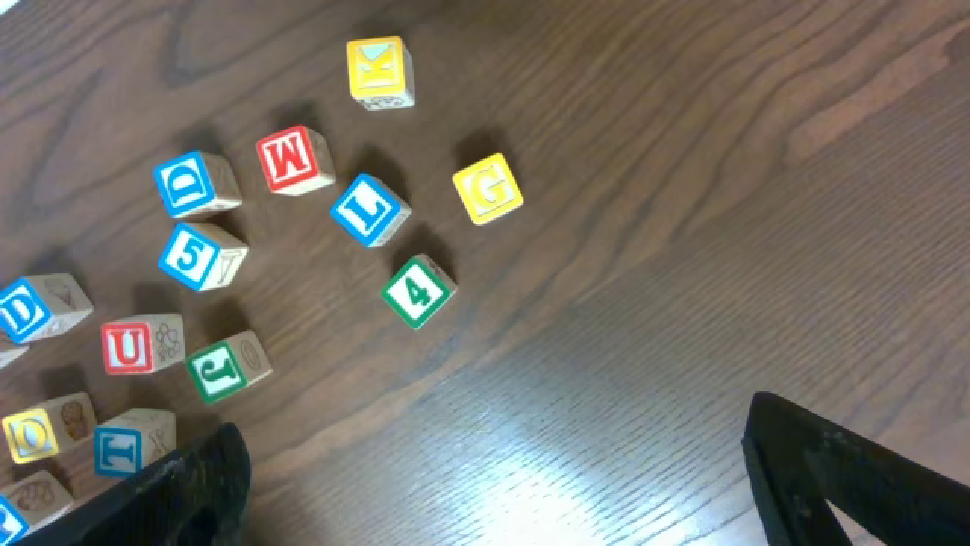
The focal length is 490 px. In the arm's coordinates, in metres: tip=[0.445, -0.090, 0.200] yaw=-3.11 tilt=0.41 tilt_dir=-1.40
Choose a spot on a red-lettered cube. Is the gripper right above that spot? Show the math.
Red-lettered cube: at (291, 150)
Going straight down, the gripper lands at: (503, 321)
Error right in the picture ≈ -0.116 m
Error up in the picture ≈ 0.097 m
Picture right, in the arm's axes = (cos(yaw), sin(yaw)) = (cos(-3.11), sin(-3.11)) = (-1.000, -0.032)
Picture up, in the arm's axes = (-sin(yaw), cos(yaw)) = (0.032, -1.000)
Move = error right × picture right + error up × picture up = -0.116 × (-1.000, -0.032) + 0.097 × (0.032, -1.000) = (0.119, -0.093) m
Target = tip + move = (0.445, -0.090) + (0.119, -0.093) = (0.564, -0.183) m
Distance to move = √(0.119² + (-0.093)²) = 0.151 m
Lined up (within 0.02 m)? 0.151 ≥ 0.02, so no
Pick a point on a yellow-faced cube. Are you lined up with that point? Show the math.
Yellow-faced cube: at (490, 191)
Going straight down, the gripper lands at: (503, 321)
Error right in the picture ≈ -0.007 m
Error up in the picture ≈ 0.073 m
Picture right, in the arm's axes = (cos(yaw), sin(yaw)) = (cos(-3.11), sin(-3.11)) = (-1.000, -0.032)
Picture up, in the arm's axes = (-sin(yaw), cos(yaw)) = (0.032, -1.000)
Move = error right × picture right + error up × picture up = -0.007 × (-1.000, -0.032) + 0.073 × (0.032, -1.000) = (0.009, -0.073) m
Target = tip + move = (0.445, -0.090) + (0.009, -0.073) = (0.454, -0.163) m
Distance to move = √(0.009² + (-0.073)²) = 0.074 m
Lined up (within 0.02 m)? 0.074 ≥ 0.02, so no
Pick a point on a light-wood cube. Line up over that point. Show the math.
Light-wood cube: at (52, 426)
Going straight down, the gripper lands at: (503, 321)
Error right in the picture ≈ -0.269 m
Error up in the picture ≈ -0.063 m
Picture right, in the arm's axes = (cos(yaw), sin(yaw)) = (cos(-3.11), sin(-3.11)) = (-1.000, -0.032)
Picture up, in the arm's axes = (-sin(yaw), cos(yaw)) = (0.032, -1.000)
Move = error right × picture right + error up × picture up = -0.269 × (-1.000, -0.032) + (-0.063) × (0.032, -1.000) = (0.267, 0.072) m
Target = tip + move = (0.445, -0.090) + (0.267, 0.072) = (0.712, -0.018) m
Distance to move = √(0.267² + 0.072²) = 0.277 m
Lined up before the move (within 0.02 m)? 0.277 ≥ 0.02, so no
